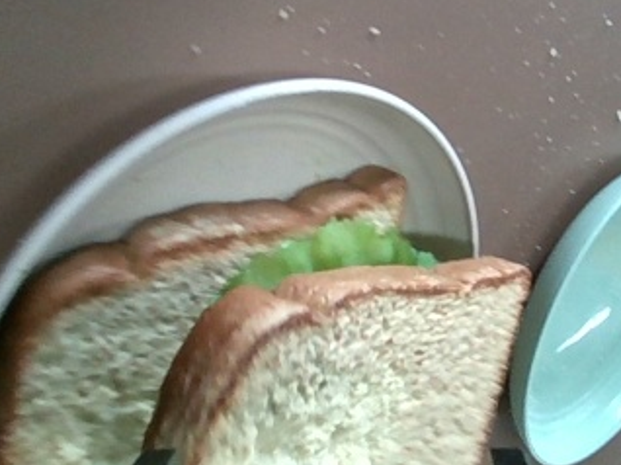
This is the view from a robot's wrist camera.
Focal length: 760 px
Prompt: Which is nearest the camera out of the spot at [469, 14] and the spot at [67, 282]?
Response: The spot at [67, 282]

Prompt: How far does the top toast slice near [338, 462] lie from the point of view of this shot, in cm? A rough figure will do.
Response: 20 cm

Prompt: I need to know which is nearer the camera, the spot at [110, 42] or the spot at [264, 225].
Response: The spot at [110, 42]

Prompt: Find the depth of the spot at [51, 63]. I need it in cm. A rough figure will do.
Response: 20 cm

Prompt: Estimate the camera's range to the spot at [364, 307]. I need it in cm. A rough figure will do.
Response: 19 cm

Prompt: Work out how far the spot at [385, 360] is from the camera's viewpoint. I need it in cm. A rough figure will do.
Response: 20 cm

